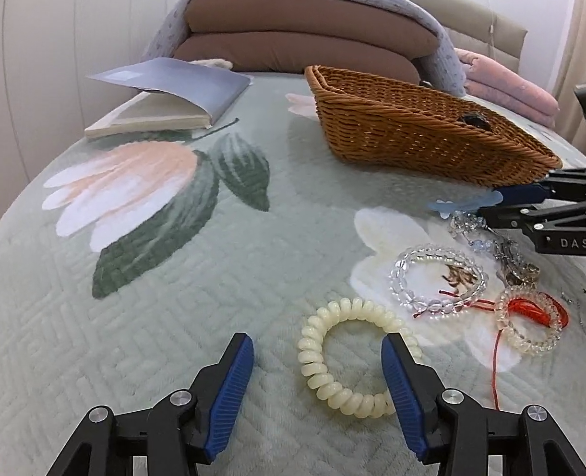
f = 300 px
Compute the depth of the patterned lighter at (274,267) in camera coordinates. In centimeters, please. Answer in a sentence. I can't answer that: there isn't a patterned lighter in the photo.
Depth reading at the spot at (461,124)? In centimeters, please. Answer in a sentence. The range from the camera to the spot at (461,124) is 20.5 centimetres.
